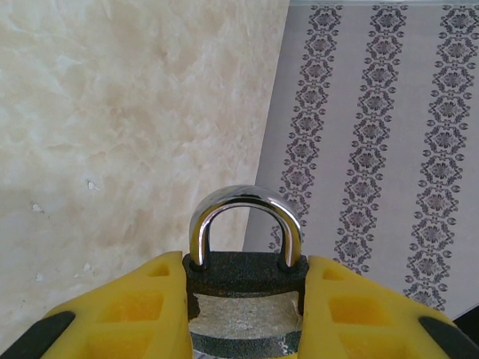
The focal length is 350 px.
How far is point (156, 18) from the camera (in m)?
0.345
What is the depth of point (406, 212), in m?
0.663
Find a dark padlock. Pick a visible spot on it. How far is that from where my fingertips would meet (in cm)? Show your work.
Where the fingertips would meet: at (245, 277), depth ≈ 9.4 cm
Dark padlock: at (245, 295), depth ≈ 8.3 cm
Ahead = object depth - fingertip depth = 8.3 - 9.4 = -1.1 cm
Right of the fingertips ≈ 0.0 cm
Down from the fingertips ≈ 0.1 cm
Total distance = sqrt(ahead^2 + right^2 + down^2) = sqrt((-1.1)^2 + 0.0^2 + 0.1^2) = 1.1 cm
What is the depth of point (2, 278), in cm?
23.2
